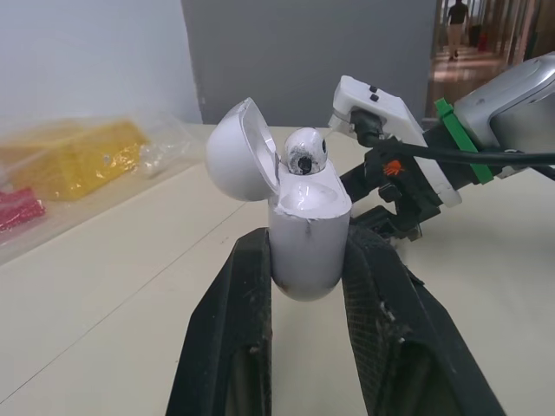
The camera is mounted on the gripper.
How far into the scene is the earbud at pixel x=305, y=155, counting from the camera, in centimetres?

8.6 centimetres.

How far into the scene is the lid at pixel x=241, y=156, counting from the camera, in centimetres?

7.9 centimetres.

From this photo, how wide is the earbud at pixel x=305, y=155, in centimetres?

1.1 centimetres.

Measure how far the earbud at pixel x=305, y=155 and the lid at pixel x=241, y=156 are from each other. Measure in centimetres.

1.7 centimetres.

